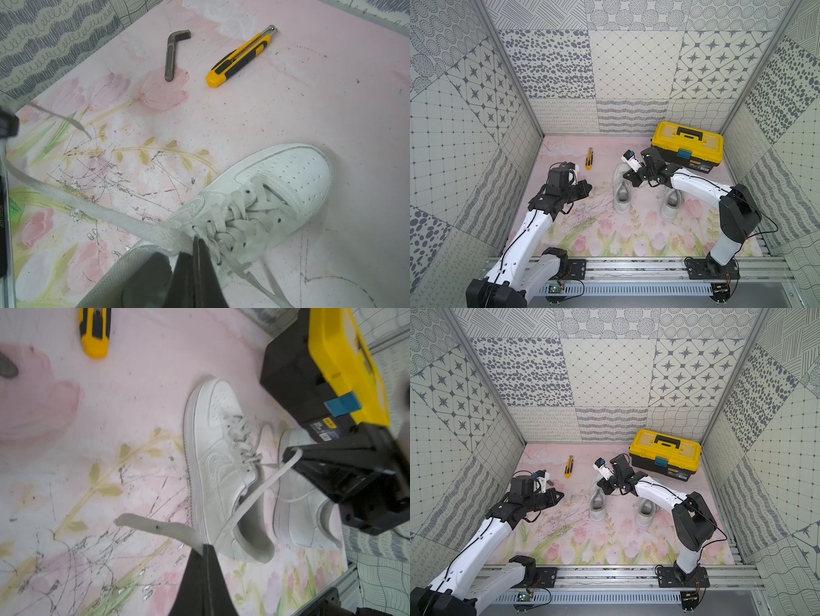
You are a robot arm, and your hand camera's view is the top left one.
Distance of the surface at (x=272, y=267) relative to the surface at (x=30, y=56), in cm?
64.7 centimeters
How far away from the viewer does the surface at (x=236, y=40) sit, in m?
That's 0.348 meters.
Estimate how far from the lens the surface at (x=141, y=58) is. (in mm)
Depth: 383 millimeters.
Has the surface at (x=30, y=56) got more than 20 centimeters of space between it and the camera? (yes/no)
yes
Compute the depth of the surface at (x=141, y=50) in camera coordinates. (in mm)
391 millimeters or so.
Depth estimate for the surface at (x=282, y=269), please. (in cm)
20.8 centimeters, roughly.
